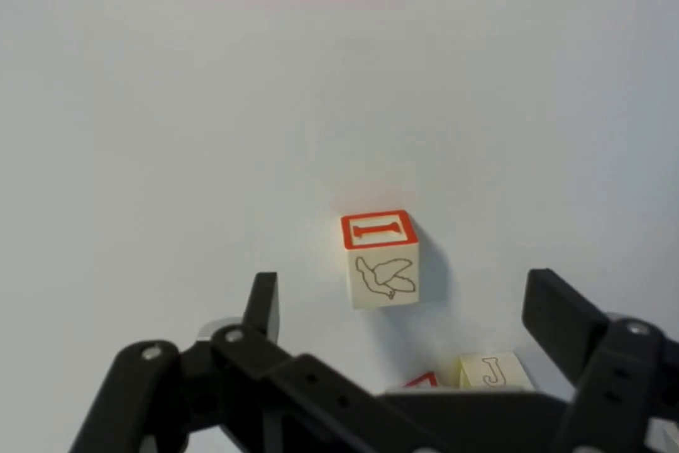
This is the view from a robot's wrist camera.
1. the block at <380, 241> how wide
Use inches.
1.1 in wide.
